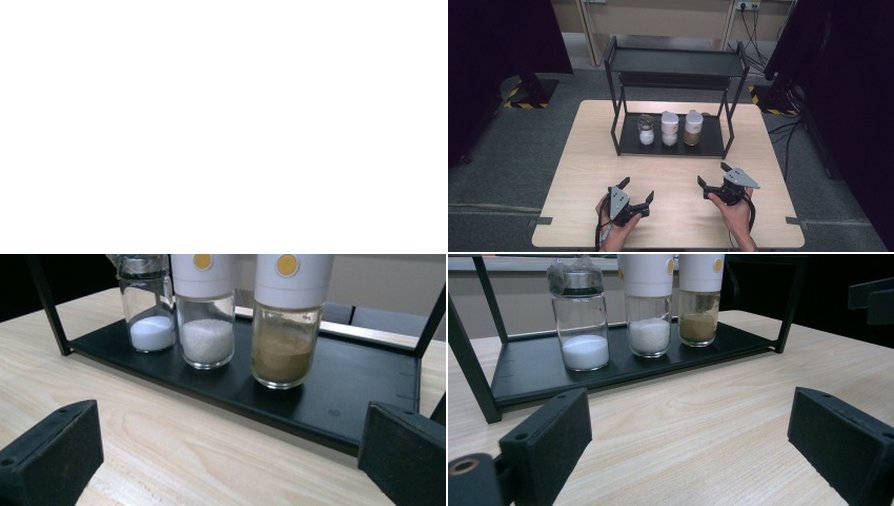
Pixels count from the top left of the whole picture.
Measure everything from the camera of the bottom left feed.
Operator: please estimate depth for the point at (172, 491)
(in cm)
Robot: 18.8 centimetres.
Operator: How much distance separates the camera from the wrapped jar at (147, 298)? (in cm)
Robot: 30.3 centimetres.
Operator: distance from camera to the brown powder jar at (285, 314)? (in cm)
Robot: 22.9 centimetres.
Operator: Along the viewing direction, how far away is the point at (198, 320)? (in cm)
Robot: 27.0 centimetres.
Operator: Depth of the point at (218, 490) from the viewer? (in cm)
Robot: 19.1 centimetres.
